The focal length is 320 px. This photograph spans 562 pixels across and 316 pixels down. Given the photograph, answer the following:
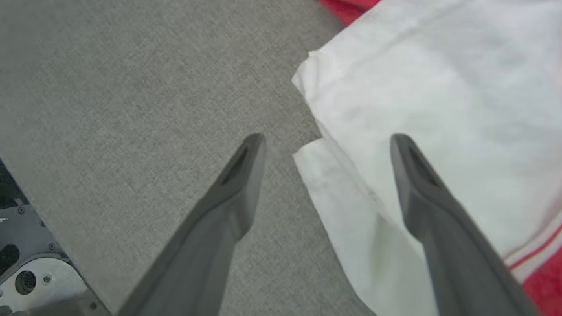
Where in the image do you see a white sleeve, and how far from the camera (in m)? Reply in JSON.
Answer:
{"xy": [461, 70], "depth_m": 0.110}

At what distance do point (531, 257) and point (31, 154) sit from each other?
254mm

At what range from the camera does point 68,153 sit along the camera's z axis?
7.43 inches

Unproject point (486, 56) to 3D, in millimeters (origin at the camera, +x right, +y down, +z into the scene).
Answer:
(77, -38, 106)

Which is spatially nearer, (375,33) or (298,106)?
(375,33)

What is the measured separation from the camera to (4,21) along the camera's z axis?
0.192 m

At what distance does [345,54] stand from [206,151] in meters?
0.090

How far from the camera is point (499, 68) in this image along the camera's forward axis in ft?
0.346

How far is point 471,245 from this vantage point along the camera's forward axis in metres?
0.065

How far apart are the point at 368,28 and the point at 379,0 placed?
12mm

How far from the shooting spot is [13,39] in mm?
191

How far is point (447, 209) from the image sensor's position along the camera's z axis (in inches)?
2.87

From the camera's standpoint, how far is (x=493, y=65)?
0.106 meters

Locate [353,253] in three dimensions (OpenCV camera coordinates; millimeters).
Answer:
(37, 47, 159)

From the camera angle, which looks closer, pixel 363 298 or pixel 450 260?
pixel 450 260

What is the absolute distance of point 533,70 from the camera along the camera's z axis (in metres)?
0.103

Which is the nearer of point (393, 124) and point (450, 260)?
point (450, 260)

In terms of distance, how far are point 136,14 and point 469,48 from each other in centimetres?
16.9
